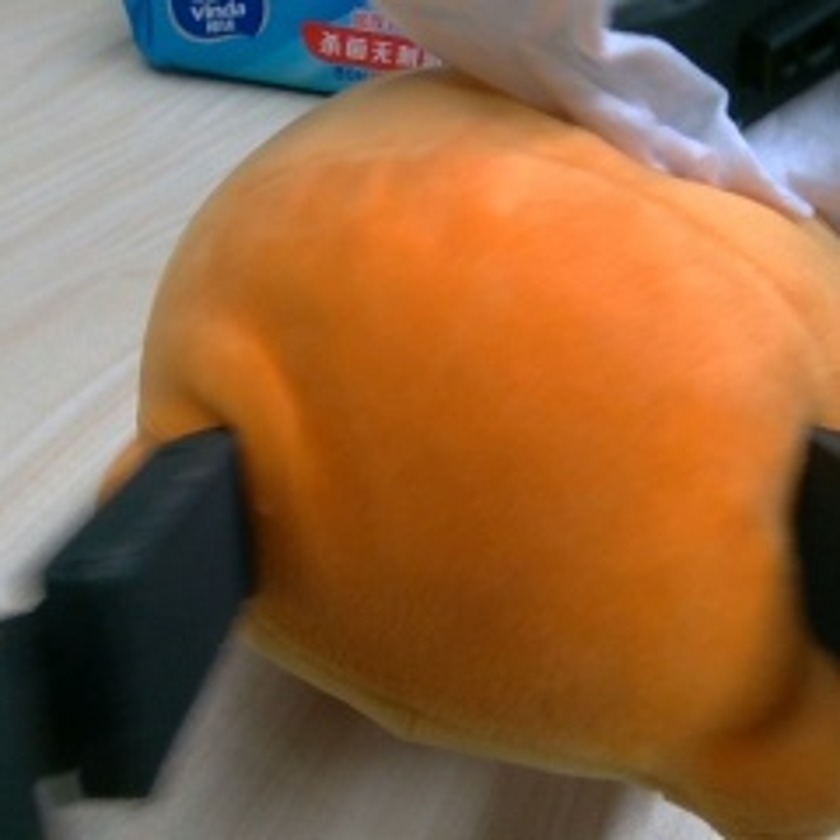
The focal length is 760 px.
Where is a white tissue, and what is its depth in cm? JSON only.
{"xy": [652, 89], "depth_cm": 9.6}
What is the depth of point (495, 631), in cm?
7.8
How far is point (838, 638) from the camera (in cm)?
7.9
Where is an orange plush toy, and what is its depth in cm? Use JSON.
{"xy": [512, 435], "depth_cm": 7.5}
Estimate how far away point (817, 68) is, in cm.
10.4
